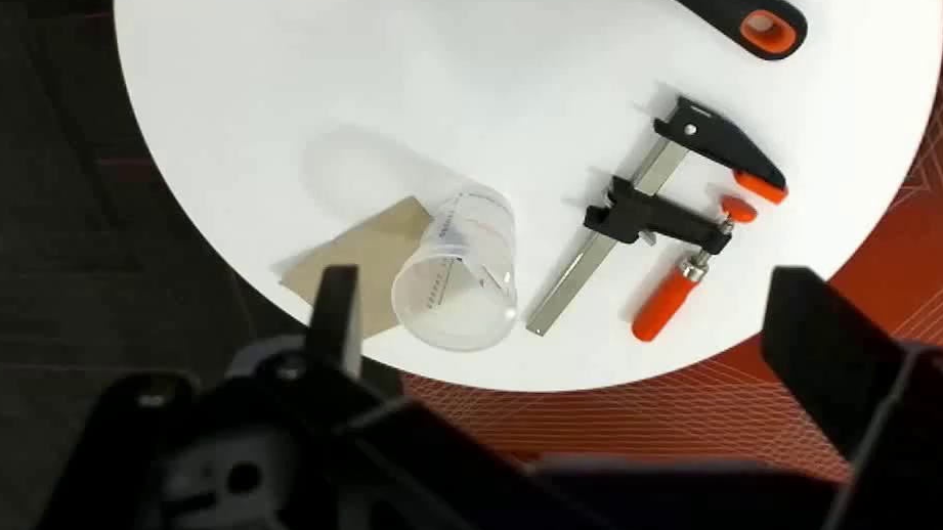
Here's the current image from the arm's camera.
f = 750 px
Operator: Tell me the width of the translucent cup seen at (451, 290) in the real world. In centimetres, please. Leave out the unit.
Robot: 8.5
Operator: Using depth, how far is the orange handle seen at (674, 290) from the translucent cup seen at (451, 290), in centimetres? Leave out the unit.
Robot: 19.0
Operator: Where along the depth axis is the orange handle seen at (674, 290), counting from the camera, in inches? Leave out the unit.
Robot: 24.6
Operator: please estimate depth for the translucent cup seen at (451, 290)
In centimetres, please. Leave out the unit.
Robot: 59.0
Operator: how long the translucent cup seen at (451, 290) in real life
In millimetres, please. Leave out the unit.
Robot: 122
